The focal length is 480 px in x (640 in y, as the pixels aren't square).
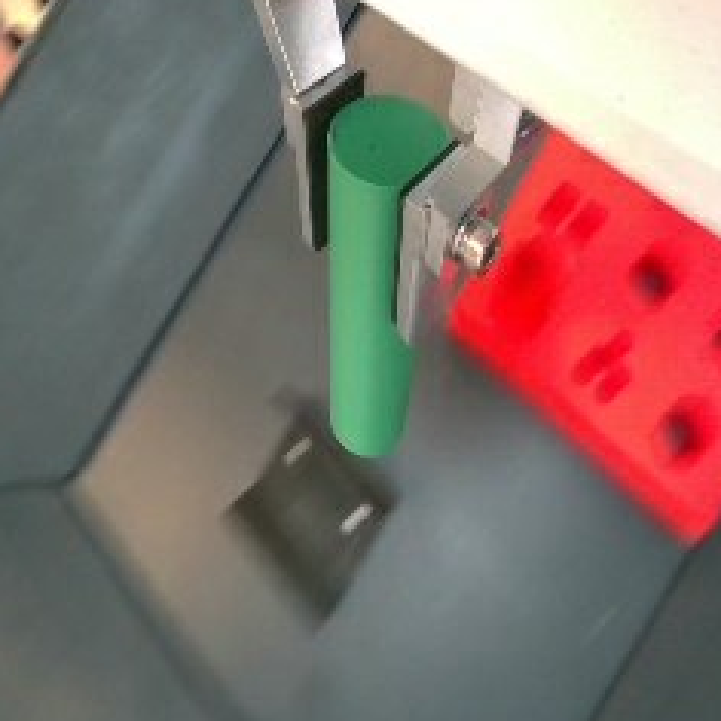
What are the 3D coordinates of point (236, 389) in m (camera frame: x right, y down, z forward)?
(-0.130, 0.023, 0.499)

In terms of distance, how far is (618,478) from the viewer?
1.376 feet

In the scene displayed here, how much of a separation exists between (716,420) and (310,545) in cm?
34.7

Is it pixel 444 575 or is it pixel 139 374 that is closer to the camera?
pixel 444 575

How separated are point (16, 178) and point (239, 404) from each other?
0.26 m

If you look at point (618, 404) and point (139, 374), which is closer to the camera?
point (618, 404)

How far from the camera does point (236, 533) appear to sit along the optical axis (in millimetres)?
479

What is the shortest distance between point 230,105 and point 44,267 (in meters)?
0.22

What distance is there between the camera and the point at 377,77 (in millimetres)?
518

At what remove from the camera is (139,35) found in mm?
454

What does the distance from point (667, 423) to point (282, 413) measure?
34.7 centimetres

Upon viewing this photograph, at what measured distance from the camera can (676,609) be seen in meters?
0.39

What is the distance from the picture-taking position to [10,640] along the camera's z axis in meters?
0.43

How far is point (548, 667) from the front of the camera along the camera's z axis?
1.346ft

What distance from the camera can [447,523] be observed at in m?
0.44

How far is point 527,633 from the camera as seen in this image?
1.368ft

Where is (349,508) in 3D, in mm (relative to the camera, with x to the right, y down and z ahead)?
(-10, 105, 453)

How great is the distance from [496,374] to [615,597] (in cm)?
17.3

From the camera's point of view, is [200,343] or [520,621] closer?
[520,621]

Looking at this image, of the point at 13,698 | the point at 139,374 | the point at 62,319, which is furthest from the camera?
the point at 139,374

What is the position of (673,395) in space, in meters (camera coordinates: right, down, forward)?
(0.245, 0.021, 0.375)

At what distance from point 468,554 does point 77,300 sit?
0.43m

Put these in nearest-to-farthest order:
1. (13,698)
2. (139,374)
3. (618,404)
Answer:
(618,404) → (13,698) → (139,374)
